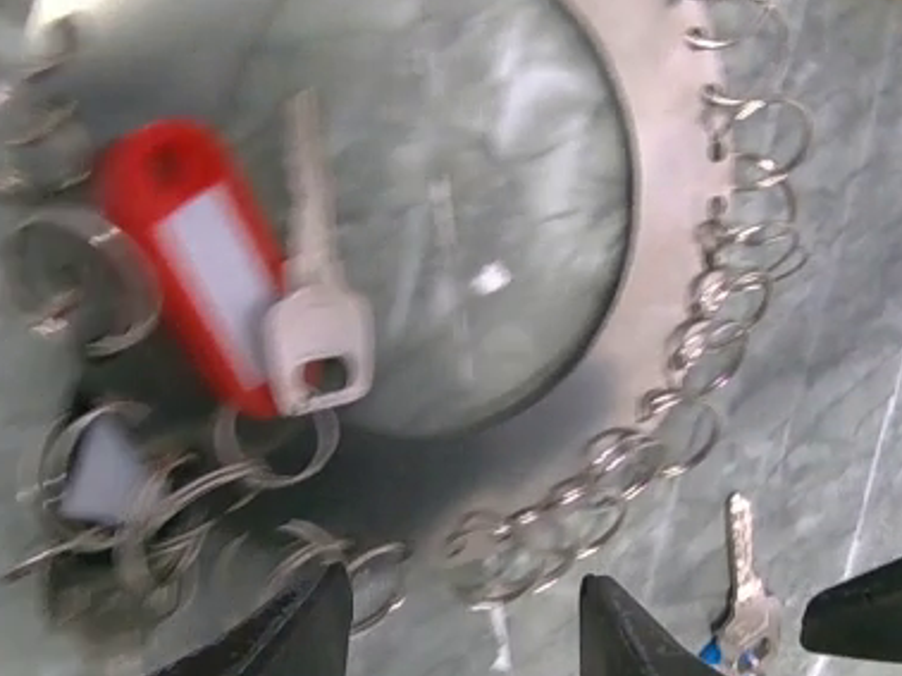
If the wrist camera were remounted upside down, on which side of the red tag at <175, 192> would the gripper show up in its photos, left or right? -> left
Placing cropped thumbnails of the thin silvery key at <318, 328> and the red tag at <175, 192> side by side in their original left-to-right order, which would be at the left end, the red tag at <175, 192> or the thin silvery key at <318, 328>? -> the red tag
